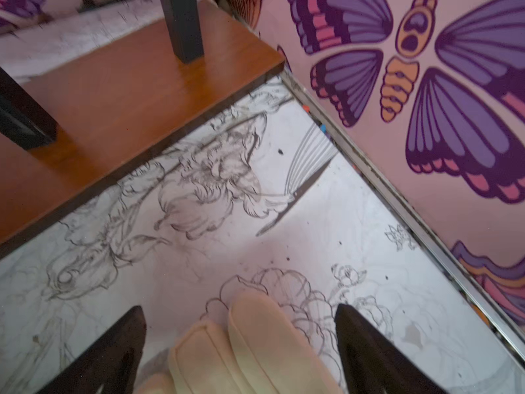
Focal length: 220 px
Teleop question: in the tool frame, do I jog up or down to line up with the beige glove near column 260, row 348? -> Down
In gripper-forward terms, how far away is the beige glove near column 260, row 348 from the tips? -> 0.014 metres
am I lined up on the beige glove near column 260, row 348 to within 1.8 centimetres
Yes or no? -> No
